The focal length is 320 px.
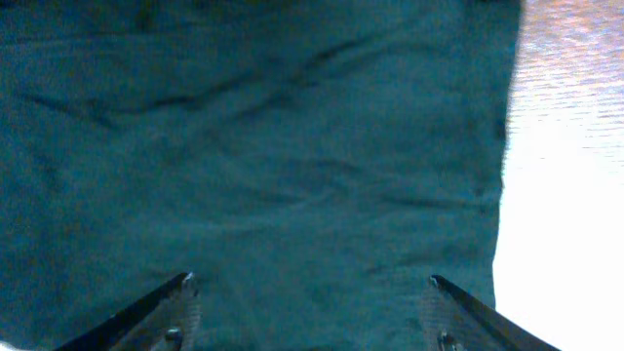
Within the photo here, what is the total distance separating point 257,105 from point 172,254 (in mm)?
135

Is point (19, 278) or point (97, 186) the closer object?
point (97, 186)

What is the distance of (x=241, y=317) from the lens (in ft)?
0.787

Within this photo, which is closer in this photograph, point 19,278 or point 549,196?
point 549,196

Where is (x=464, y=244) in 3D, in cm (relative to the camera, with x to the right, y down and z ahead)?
(8.9, 4.0, 18.1)

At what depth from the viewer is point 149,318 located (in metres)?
0.067

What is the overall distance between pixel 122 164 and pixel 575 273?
0.947ft

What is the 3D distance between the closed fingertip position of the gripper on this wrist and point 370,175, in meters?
0.099

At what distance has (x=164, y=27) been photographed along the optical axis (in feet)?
0.599

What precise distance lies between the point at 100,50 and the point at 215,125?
0.088 m

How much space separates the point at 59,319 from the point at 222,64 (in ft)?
0.924

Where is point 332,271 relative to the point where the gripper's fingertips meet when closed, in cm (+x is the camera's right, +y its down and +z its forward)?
(1.6, 2.9, 11.3)

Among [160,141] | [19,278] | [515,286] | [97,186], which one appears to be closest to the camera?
[515,286]

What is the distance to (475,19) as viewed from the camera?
146 millimetres

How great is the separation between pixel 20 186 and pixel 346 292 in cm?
26.8

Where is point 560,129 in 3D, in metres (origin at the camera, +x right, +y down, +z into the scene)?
(0.121, -0.022, 0.151)

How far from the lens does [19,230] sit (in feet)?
0.874

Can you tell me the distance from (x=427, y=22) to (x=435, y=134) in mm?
54

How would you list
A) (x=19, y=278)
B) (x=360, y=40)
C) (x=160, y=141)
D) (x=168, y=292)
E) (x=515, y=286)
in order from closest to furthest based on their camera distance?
(x=168, y=292) → (x=360, y=40) → (x=515, y=286) → (x=160, y=141) → (x=19, y=278)

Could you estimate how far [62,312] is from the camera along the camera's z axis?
0.281 metres

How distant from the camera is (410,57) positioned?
157 millimetres

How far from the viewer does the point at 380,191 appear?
183 millimetres

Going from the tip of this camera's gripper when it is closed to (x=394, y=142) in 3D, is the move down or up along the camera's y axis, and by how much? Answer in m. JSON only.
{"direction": "up", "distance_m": 0.052}

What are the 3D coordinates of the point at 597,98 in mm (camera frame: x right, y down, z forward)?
(132, -35, 144)

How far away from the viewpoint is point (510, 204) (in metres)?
0.168

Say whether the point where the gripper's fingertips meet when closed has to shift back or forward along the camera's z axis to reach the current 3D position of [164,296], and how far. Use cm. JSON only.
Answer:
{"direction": "back", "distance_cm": 1.9}

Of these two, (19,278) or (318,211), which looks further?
(19,278)
